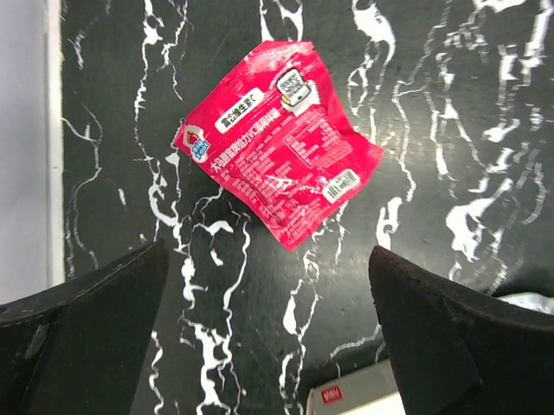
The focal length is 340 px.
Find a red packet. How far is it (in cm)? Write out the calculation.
Location: (272, 136)
Endpoints: (225, 76), (351, 197)
Apparent size = √((351 − 225)² + (197 − 76)²) = 175 px
Physical size ≈ 10.2 cm
Distance from the camera = focal length × physical size ÷ apparent size = 340 × 10.2 ÷ 175 = 19.8 cm
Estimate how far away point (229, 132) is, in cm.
19.0
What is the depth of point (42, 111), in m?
0.195
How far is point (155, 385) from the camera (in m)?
0.233
